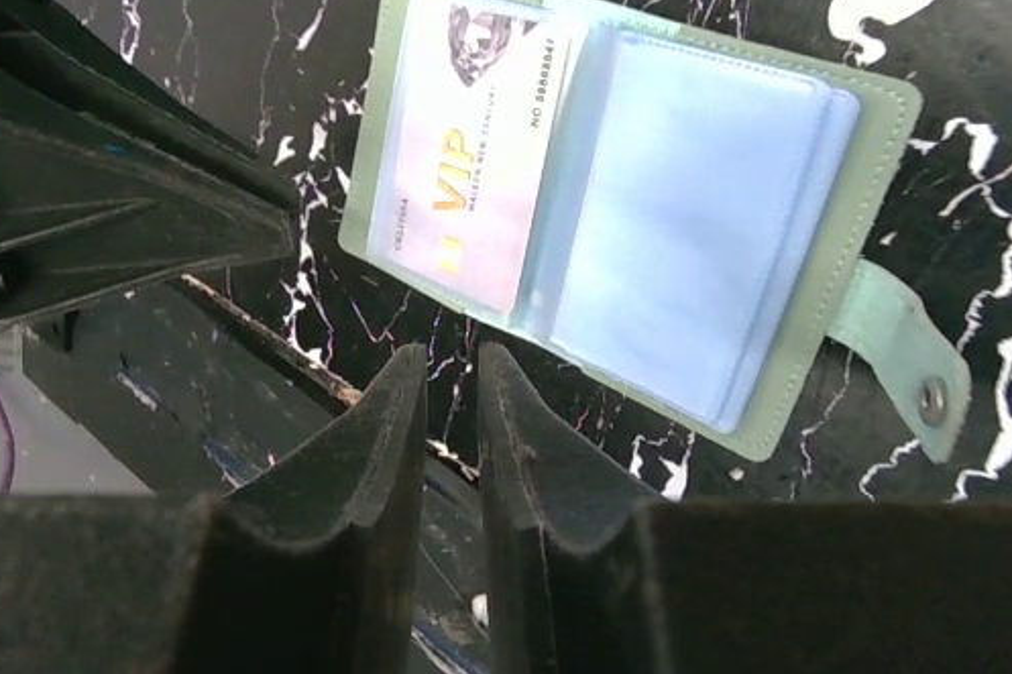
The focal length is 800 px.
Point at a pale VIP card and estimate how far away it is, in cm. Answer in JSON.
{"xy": [483, 72], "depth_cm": 23.6}
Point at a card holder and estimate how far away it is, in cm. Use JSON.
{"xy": [636, 190], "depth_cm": 21.6}
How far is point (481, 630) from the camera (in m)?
0.303
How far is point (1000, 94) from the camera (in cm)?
16.9
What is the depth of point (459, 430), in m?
0.283
